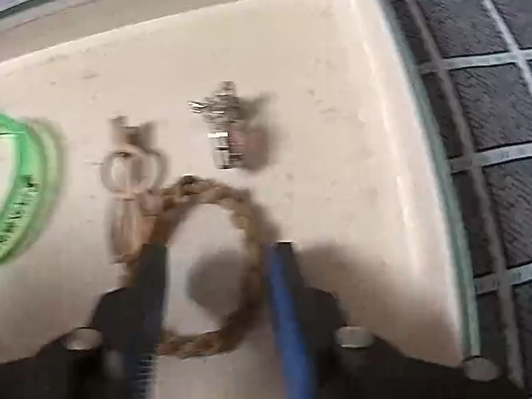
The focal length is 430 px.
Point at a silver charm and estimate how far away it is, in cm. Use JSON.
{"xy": [220, 109], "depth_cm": 15.3}
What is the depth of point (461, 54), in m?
0.15
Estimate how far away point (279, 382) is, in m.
0.11
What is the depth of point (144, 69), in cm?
19.0
